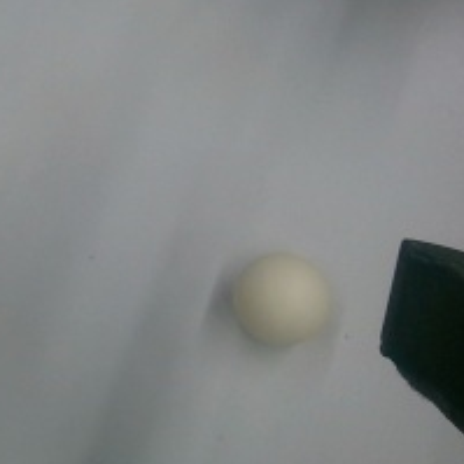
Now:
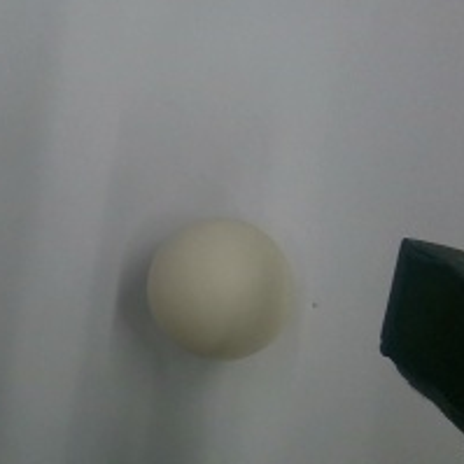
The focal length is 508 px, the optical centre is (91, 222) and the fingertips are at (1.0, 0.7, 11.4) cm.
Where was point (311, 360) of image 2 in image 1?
[340, 374]
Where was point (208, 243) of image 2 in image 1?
[276, 265]
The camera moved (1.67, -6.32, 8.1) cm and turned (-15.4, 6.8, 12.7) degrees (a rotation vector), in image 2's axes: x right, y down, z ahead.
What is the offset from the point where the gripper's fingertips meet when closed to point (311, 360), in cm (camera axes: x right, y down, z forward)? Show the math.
Same point in image 1: (340, 374)
Lens distortion: small
Corrected for the turn = (340, 374) rotated by (15.4, -6.8, -12.7) degrees = (274, 183)
Shift in y = 183 - 360 = -177 px
Pixels from centre = 183 - 222 = -39 px
Depth = (focal length · move down - pixels from centre · move ahead) / shift = (508 · (-6.32) - (-39) · 8.1) / (-177) = (-3210.56 - (-315.9)) / (-177) = -2894.66 / (-177) = 16.4 cm
Right of the camera = (x - centre x) · depth / focal length = (311 - 91) · 16.4 / 508 = 7.1 cm
Down from the camera = (y - centre y) · depth / focal length = (360 - 222) · 16.4 / 508 = 4.5 cm
Offset = (right, down, depth) - fingertips = (7.1, 4.5, 16.4) - (1.0, 0.7, 11.4) = (6.1, 3.8, 5.0) cm
Would closing now pinch that exact spot? no
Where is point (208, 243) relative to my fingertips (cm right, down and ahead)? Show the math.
Same point in image 1: (276, 265)
Lens distortion: small
Corrected for the turn = (276, 265) rotated by (15.4, -6.8, -12.7) degrees = (204, 94)
Shift in y = 94 - 243 = -149 px
Pixels from centre = 94 - 222 = -128 px
Depth = (focal length · move down - pixels from centre · move ahead) / shift = (508 · (-6.32) - (-128) · 8.1) / (-149) = (-3210.56 - (-1036.8)) / (-149) = -2173.76 / (-149) = 14.6 cm
Right of the camera = (x - centre x) · depth / focal length = (208 - 91) · 14.6 / 508 = 3.4 cm
Down from the camera = (y - centre y) · depth / focal length = (243 - 222) · 14.6 / 508 = 0.6 cm
Offset = (right, down, depth) - fingertips = (3.4, 0.6, 14.6) - (1.0, 0.7, 11.4) = (2.4, -0.1, 3.2) cm
Would closing now pinch that exact spot? no
